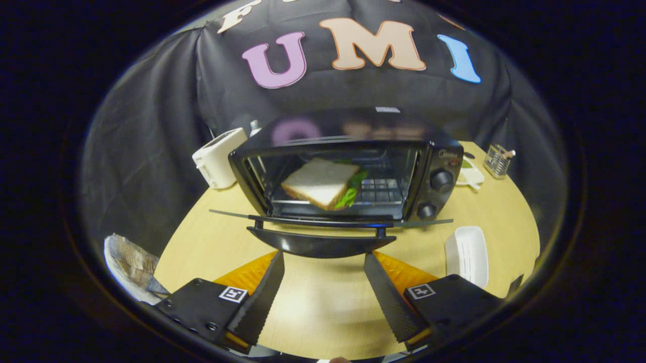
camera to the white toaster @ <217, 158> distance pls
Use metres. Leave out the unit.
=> 0.428
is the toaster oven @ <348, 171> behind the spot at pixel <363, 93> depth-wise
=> No.
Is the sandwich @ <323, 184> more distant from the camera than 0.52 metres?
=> No.
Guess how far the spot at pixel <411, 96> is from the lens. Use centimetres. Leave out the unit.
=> 47.9
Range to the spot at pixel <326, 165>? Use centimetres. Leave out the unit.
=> 29.4
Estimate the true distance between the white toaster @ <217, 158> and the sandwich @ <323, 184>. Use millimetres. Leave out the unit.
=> 391
